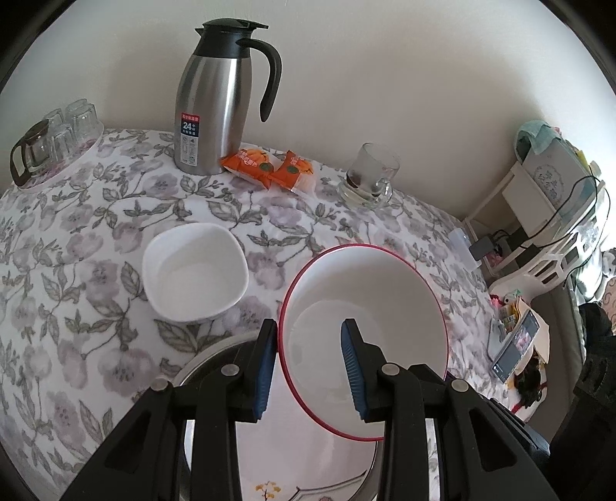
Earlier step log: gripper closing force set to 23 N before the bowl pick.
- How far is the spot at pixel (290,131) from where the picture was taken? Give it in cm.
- 46.1 cm.
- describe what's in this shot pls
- A black gripper is over a floral-covered table with white bowls, a large plate or dish, a steel thermal jug, orange snack packets and some glass cups, with a white plastic chair off to the right.
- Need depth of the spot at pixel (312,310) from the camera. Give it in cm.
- 16.2 cm.
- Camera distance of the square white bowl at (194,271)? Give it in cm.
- 27.5 cm.
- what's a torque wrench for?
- It tightens a bolt or nut to a specific torque so it's neither too loose nor too tight.
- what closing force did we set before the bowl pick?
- 23 N
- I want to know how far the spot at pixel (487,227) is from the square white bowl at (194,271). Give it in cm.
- 88.2 cm.
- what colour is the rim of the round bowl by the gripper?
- Red
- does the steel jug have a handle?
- Yes, a black one
